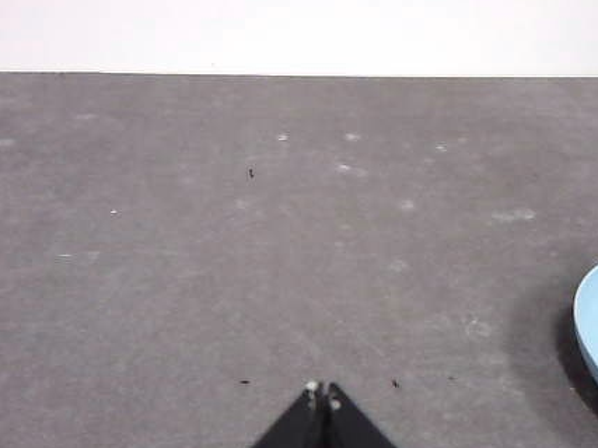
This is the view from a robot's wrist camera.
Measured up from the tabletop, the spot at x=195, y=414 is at 0.000 m.
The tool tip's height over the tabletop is 0.118 m.
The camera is 0.214 m above the tabletop.
